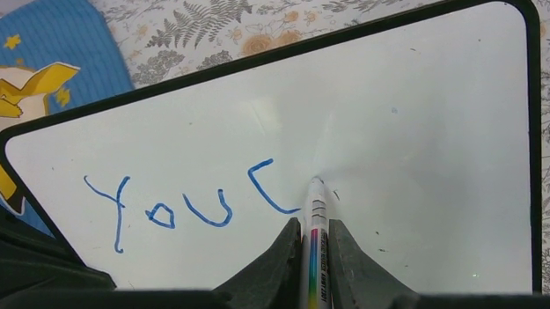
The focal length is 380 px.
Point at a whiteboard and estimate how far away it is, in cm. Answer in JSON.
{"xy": [391, 111], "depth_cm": 19.1}
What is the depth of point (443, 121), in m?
0.19
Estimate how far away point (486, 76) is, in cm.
17.9
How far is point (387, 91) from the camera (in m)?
0.19
